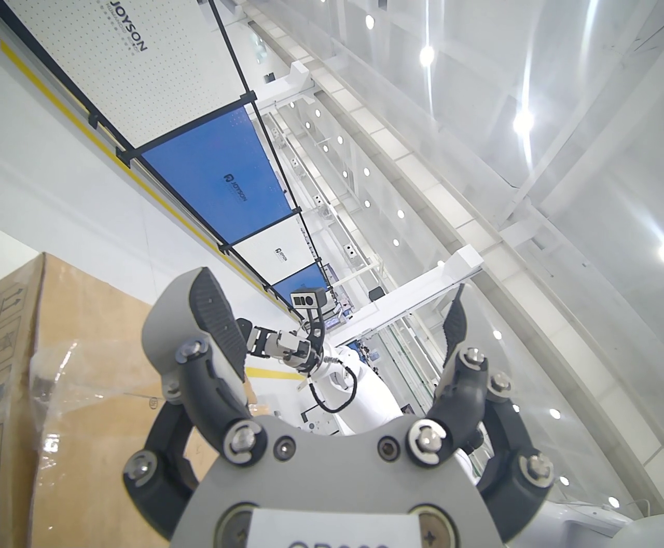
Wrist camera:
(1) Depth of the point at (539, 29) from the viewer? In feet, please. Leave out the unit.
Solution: 15.4
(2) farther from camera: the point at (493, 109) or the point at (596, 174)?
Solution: point at (493, 109)
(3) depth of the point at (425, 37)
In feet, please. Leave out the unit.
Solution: 23.4
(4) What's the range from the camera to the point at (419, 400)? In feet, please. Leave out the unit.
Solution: 30.0
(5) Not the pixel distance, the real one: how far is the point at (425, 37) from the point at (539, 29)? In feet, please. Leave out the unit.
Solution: 11.7
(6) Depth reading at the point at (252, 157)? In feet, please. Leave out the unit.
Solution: 7.7
